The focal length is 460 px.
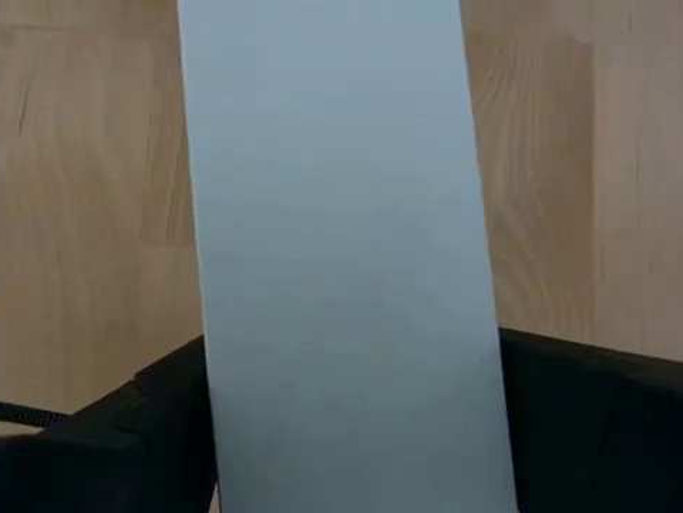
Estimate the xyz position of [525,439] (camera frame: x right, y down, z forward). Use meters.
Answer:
(0.032, 0.032, 0.082)

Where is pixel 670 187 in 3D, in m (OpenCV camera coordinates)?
(0.086, -0.018, 0.126)

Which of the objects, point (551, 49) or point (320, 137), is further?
point (551, 49)

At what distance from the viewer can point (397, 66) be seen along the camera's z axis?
0.091 meters

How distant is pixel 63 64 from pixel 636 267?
0.502ft

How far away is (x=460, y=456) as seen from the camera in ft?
0.277

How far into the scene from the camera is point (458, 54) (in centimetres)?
9.4

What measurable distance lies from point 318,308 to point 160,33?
8.2cm

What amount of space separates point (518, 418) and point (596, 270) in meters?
0.058

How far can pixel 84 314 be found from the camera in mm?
106

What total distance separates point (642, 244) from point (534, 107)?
4.5 centimetres

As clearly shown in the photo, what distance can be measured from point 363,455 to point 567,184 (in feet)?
0.286

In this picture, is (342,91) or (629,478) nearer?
(629,478)

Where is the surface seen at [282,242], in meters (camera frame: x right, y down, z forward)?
(-0.011, -0.002, 0.084)

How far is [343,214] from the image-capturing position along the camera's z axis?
0.282 feet

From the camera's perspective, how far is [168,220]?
110 mm

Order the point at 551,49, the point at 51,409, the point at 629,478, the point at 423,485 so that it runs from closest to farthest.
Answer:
1. the point at 629,478
2. the point at 423,485
3. the point at 51,409
4. the point at 551,49

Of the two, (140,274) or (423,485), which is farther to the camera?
(140,274)

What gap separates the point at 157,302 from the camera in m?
0.109

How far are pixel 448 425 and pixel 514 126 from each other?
7.9 cm

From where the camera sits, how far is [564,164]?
4.88 inches

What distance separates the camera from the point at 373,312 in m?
0.085

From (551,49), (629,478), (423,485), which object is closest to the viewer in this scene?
(629,478)
